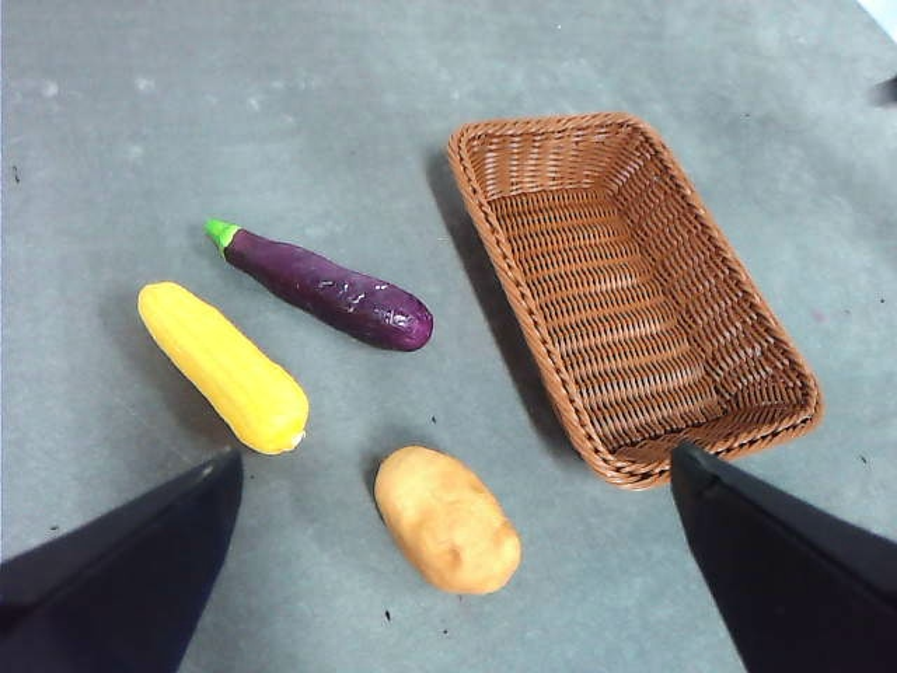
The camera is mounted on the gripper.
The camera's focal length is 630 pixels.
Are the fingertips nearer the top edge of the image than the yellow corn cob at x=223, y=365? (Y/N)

N.

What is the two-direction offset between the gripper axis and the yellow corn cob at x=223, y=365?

It's 13.5 cm left and 7.1 cm down.

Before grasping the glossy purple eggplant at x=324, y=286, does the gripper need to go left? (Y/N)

Y

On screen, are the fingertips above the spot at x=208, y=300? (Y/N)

N.

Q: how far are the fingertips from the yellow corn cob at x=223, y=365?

About 26.9 cm straight-line.

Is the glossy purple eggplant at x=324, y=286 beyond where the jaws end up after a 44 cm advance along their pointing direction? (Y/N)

N

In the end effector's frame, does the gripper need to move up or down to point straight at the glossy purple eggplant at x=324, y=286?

The gripper should go down.

